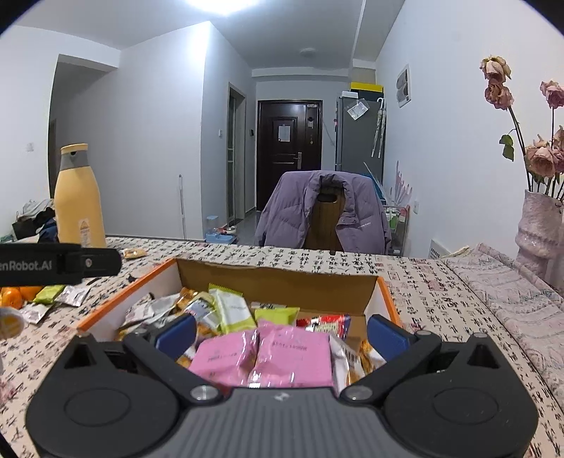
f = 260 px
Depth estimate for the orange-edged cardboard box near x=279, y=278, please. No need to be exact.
39 centimeters
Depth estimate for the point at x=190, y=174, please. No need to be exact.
262 centimeters
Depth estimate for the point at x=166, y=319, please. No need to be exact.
26 centimeters
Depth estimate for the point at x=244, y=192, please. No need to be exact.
417 centimeters
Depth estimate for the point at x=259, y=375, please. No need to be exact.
19 centimeters
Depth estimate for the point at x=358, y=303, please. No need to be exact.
38 centimeters
